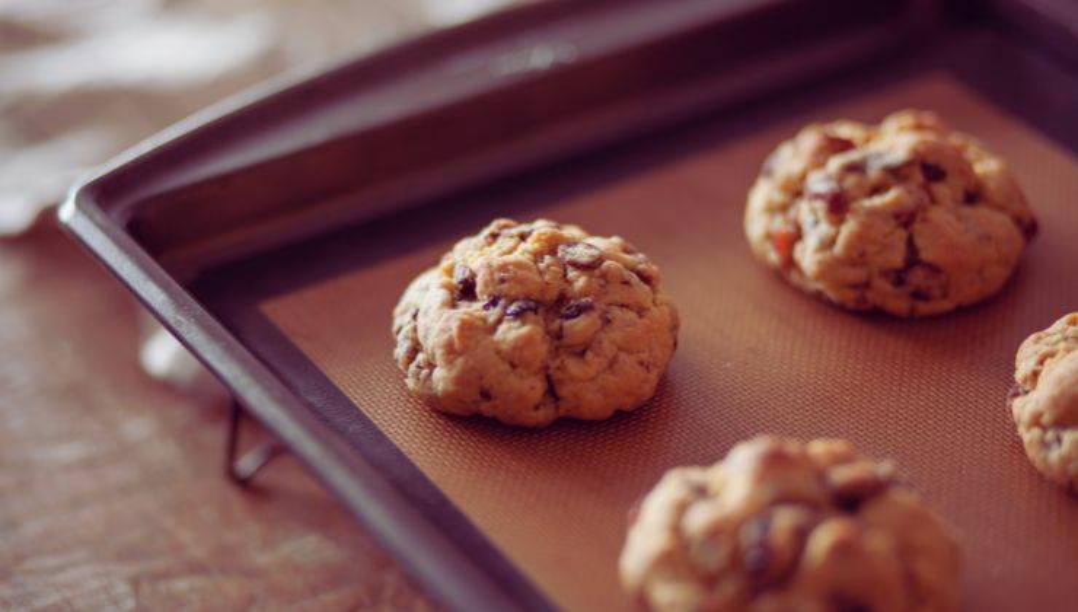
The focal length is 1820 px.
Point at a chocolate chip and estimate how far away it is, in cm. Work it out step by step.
Location: (758, 548)
Edges: (755, 577), (764, 515)
Apparent size = √((764 - 755)² + (577 - 515)²) = 63 px
True size ≈ 1.2 cm
Depth = focal length · true size / apparent size = 1820 · 1.2 / 63 = 34.7 cm
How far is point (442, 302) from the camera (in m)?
0.420
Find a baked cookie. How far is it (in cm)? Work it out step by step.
Location: (890, 216)
Edges: (748, 204), (1033, 230)
Apparent size = √((1033 - 748)² + (230 - 204)²) = 286 px
True size ≈ 7.1 cm
Depth = focal length · true size / apparent size = 1820 · 7.1 / 286 = 45.2 cm
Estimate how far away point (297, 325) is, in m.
0.448
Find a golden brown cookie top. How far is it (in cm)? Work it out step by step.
Location: (536, 327)
Edges: (394, 332), (676, 321)
Apparent size = √((676 - 394)² + (332 - 321)²) = 282 px
True size ≈ 6.5 cm
Depth = focal length · true size / apparent size = 1820 · 6.5 / 282 = 42.0 cm
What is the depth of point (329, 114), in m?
0.502
